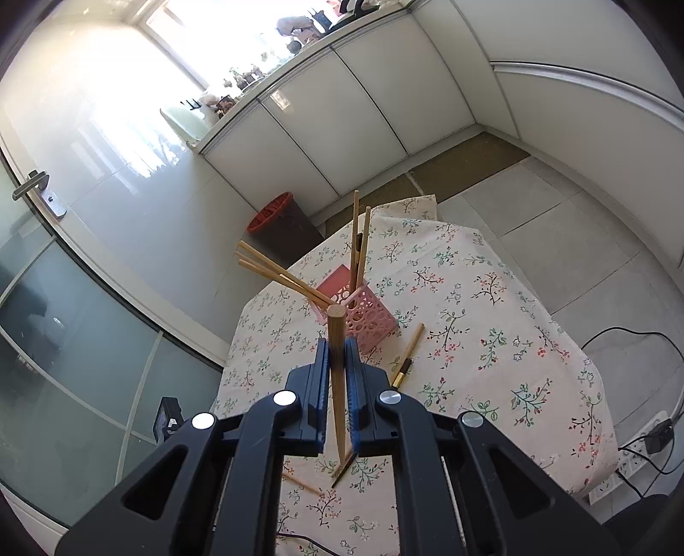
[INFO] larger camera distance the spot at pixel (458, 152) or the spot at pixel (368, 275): The spot at pixel (458, 152)
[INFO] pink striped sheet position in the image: Pink striped sheet not visible
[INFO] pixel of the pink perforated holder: (370, 319)
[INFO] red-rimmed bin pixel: (280, 223)
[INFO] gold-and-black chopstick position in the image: (406, 357)
